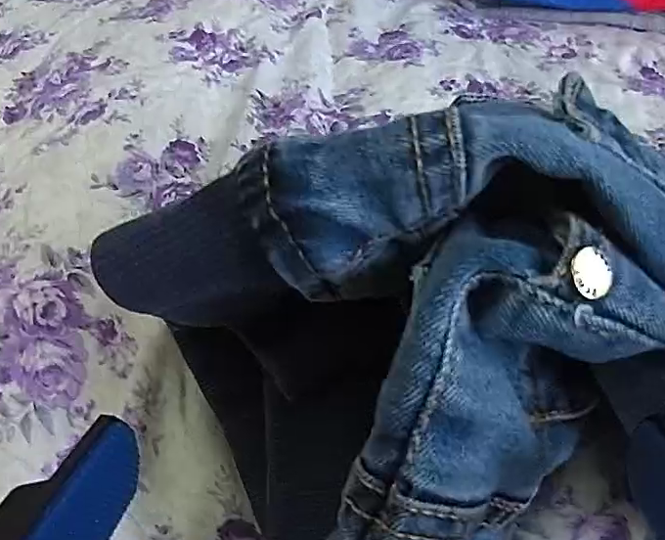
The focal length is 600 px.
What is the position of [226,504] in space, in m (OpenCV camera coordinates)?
(-0.032, 0.069, 0.166)

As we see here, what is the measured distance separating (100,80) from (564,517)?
28.5cm

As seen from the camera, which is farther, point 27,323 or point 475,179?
point 27,323

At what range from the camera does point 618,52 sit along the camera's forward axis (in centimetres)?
33.2

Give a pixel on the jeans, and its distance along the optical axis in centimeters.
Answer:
[634, 317], 9.8 centimeters

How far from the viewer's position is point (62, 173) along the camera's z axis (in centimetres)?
23.9

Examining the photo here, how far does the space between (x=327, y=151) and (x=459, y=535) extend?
72 millimetres

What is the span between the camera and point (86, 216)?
224 mm

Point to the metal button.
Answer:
(590, 275)

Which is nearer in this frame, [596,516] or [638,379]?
[638,379]

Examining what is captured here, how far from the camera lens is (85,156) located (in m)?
0.246

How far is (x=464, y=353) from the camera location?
9.9 centimetres

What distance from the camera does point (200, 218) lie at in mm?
113

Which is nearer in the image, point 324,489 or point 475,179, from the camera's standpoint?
point 475,179

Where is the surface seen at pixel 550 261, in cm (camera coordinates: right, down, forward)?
(3.7, -0.1, 9.9)

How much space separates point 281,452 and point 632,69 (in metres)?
0.304

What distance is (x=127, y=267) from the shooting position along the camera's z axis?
12.2cm

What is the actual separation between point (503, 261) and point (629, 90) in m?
0.264

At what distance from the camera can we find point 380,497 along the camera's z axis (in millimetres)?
98
